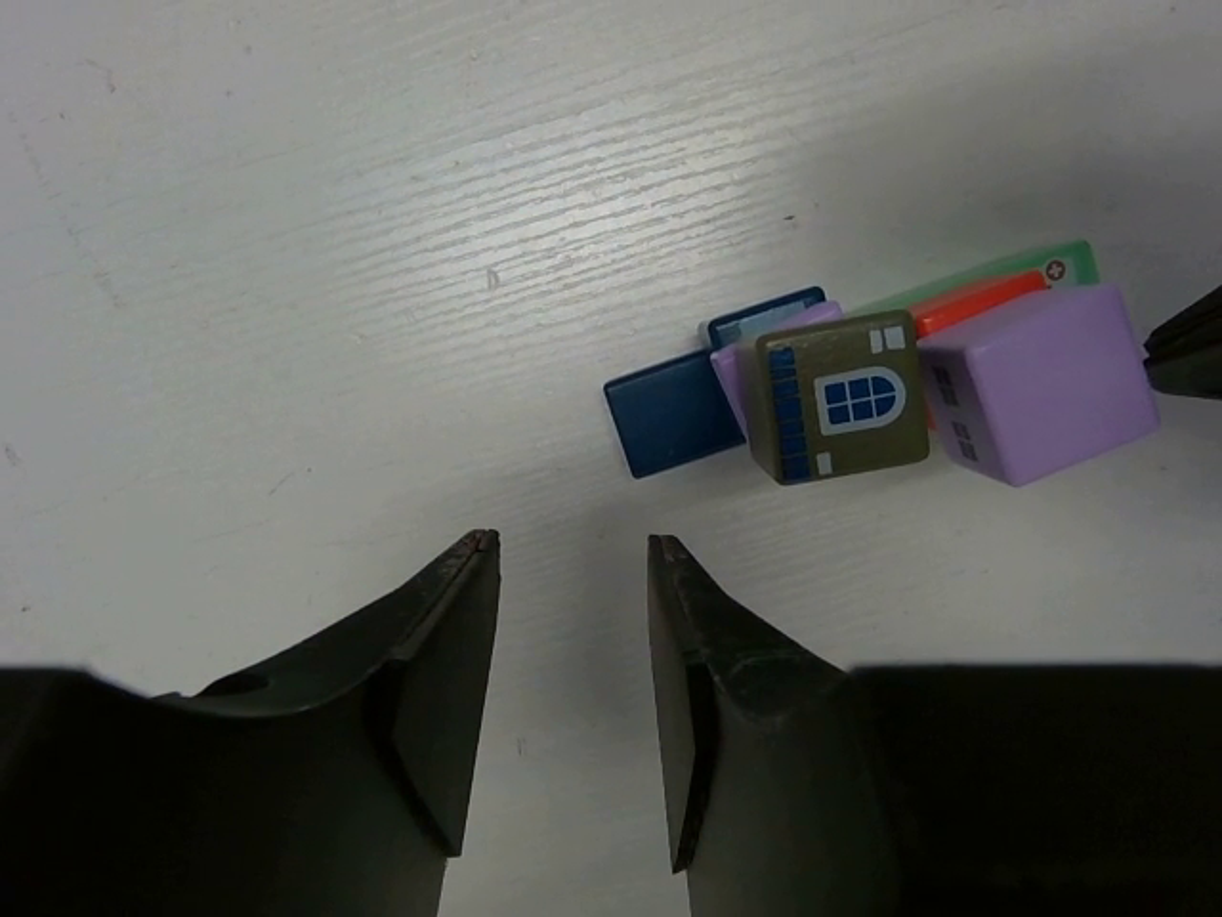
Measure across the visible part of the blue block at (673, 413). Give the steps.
Real size ≈ 2.9 cm
Endpoints: (657, 366), (689, 460)
Size in the image = √((689 - 657)² + (460 - 366)²) = 99 px
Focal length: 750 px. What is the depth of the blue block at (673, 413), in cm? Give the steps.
Distance from the camera = focal length × real size / size in the image = 750 × 2.9 / 99 = 22.0 cm
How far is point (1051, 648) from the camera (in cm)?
23.9
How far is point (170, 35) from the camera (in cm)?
21.7
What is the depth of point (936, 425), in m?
0.165
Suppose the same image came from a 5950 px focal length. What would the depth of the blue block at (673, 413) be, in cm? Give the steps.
Distance from the camera = focal length × real size / size in the image = 5950 × 2.9 / 99 = 174.3 cm
